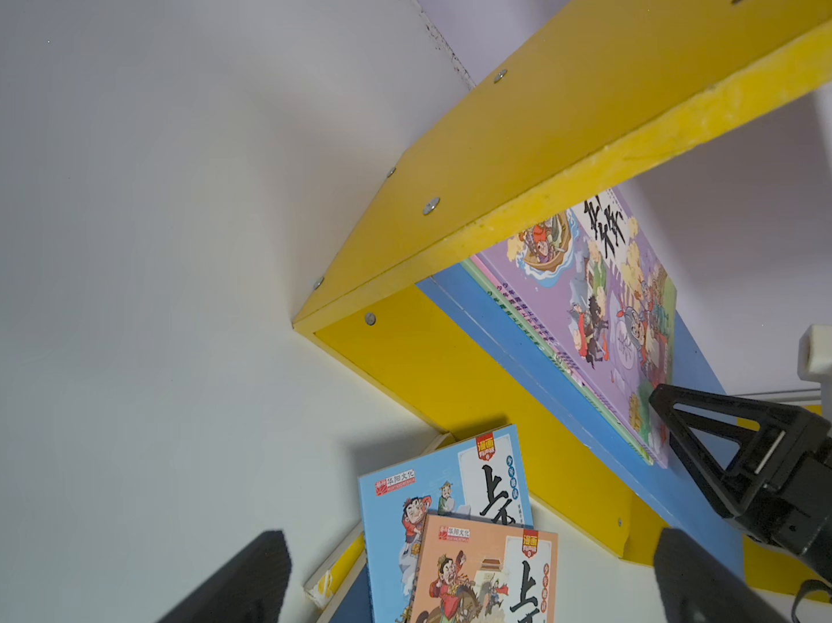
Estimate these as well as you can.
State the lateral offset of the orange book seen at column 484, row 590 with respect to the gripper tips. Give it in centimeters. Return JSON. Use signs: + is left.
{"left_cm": -1.3}
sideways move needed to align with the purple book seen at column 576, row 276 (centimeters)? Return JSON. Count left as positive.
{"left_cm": -6.9}
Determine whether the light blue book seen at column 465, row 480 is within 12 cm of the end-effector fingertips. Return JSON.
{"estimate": false}
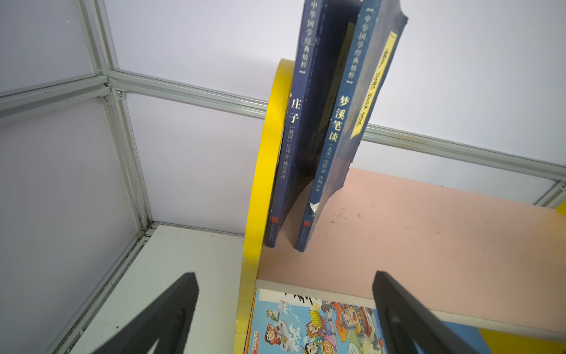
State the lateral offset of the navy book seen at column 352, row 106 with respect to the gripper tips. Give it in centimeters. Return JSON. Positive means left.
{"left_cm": -4.1}
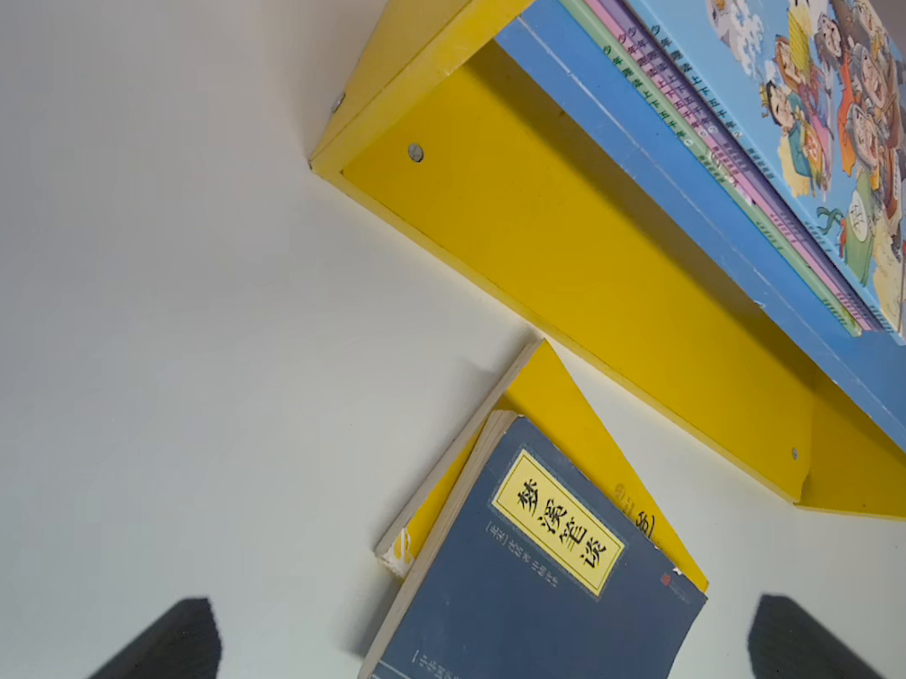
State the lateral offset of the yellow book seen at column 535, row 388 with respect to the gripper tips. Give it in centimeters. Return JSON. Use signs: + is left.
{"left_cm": -3.2}
